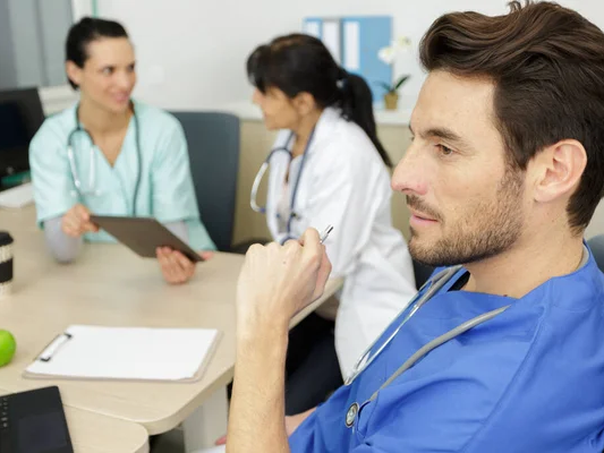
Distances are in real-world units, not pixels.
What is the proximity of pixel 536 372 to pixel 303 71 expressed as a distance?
1.43m

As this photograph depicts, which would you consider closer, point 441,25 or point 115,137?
point 441,25

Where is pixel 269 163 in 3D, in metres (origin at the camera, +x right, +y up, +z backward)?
(-0.11, 0.22, -2.37)

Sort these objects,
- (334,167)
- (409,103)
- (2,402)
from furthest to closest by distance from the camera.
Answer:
(409,103), (334,167), (2,402)

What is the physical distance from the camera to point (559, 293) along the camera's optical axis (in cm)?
80

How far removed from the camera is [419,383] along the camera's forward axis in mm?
804

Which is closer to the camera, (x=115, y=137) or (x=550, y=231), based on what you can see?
(x=550, y=231)

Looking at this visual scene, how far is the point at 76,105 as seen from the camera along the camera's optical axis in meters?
2.05

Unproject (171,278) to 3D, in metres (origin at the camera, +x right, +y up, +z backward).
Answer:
(-0.30, -0.12, -1.58)

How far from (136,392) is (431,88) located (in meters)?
0.68

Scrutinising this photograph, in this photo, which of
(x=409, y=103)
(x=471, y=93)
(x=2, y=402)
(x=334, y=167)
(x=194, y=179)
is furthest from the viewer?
(x=409, y=103)

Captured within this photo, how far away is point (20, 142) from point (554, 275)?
211 centimetres

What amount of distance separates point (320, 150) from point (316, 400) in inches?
27.3

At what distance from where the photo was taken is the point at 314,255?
0.94m

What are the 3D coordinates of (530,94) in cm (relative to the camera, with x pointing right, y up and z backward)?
(28, 16, -83)

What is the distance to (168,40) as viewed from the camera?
10.0 ft

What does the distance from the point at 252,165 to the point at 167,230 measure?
136cm

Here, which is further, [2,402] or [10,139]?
[10,139]

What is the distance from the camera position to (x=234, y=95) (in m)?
3.47

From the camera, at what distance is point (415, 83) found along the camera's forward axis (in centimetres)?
336

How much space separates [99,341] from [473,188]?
2.60 ft

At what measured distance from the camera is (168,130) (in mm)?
2059

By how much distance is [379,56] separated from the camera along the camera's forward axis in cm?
320
